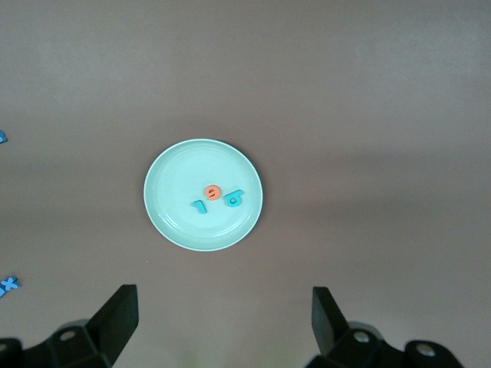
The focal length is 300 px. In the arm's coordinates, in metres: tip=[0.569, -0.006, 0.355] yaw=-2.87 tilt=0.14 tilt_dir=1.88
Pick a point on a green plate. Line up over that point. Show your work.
Green plate: pixel (173, 169)
Where the gripper would land: (237, 168)
Offset right in the picture ~ -0.109 m
Offset up in the picture ~ 0.000 m
Picture right, in the arm's axes = (cos(yaw), sin(yaw)) = (cos(-2.87), sin(-2.87)) = (-0.963, -0.268)
Picture up, in the arm's axes = (-sin(yaw), cos(yaw)) = (0.268, -0.963)
Move = offset right * picture right + offset up * picture up = -0.109 * (-0.963, -0.268) + 0.000 * (0.268, -0.963) = (0.105, 0.029) m
Goal = tip + move = (0.569, -0.006) + (0.105, 0.029) = (0.674, 0.023) m
Length of the move = sqrt(0.105**2 + 0.029**2) = 0.109 m
Lined up before the move (within 0.02 m)? 0.109 >= 0.02, so no
